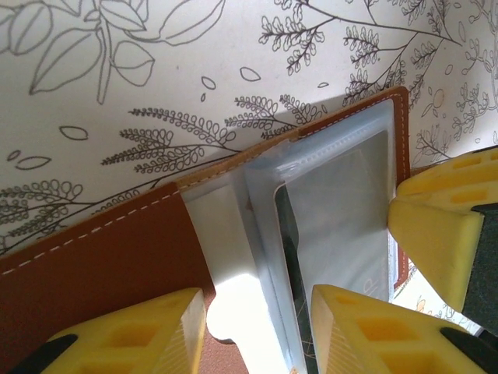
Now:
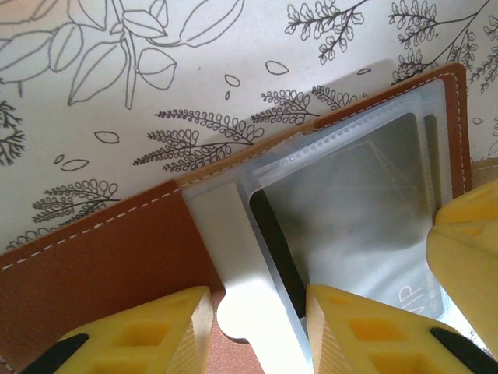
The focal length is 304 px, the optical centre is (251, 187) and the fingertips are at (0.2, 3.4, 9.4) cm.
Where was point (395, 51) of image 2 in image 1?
[348, 70]
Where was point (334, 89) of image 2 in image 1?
[298, 99]
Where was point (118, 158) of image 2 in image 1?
[85, 157]
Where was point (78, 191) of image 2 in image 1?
[35, 193]
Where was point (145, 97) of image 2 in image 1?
[120, 93]
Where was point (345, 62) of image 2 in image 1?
[308, 75]
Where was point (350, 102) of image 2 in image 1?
[312, 112]
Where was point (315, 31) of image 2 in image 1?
[284, 44]
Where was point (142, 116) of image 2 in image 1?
[114, 112]
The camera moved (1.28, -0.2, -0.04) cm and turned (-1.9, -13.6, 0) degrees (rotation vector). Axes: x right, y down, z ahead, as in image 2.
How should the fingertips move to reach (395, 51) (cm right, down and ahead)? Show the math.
Same point in image 1: (348, 70)
Lens distortion: small
Corrected for the turn = (348, 70) rotated by (1.9, 13.6, 0) degrees = (438, 44)
Parallax in x = 438 - 395 = 43 px
Pixels from centre = 438 - 251 = 187 px
Depth = (focal length · move right - pixels from centre · move ahead) / parallax = (304 · 1.28 - 187 · (-0.04)) / 43 = (389.12 - (-7.48)) / 43 = 396.6 / 43 = 9.2 cm
Right of the camera = (x - centre x) · depth / focal length = (395 - 251) · 9.2 / 304 = 4.4 cm
Down from the camera = (y - centre y) · depth / focal length = (51 - 187) · 9.2 / 304 = -4.1 cm
Offset = (right, down, depth) - fingertips = (4.4, -4.1, 9.2) - (0.2, 3.4, 9.4) = (4.2, -7.5, -0.2) cm
Between the fingers? no
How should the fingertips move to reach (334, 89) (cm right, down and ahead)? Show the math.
Same point in image 1: (298, 99)
Lens distortion: small
Corrected for the turn = (298, 99) rotated by (1.9, 13.6, 0) degrees = (377, 81)
Parallax in x = 377 - 334 = 43 px
Pixels from centre = 377 - 251 = 126 px
Depth = (focal length · move right - pixels from centre · move ahead) / parallax = (304 · 1.28 - 126 · (-0.04)) / 43 = (389.12 - (-5.04)) / 43 = 394.16 / 43 = 9.2 cm
Right of the camera = (x - centre x) · depth / focal length = (334 - 251) · 9.2 / 304 = 2.5 cm
Down from the camera = (y - centre y) · depth / focal length = (89 - 187) · 9.2 / 304 = -3.0 cm
Offset = (right, down, depth) - fingertips = (2.5, -3.0, 9.2) - (0.2, 3.4, 9.4) = (2.3, -6.4, -0.2) cm
Between the fingers? no
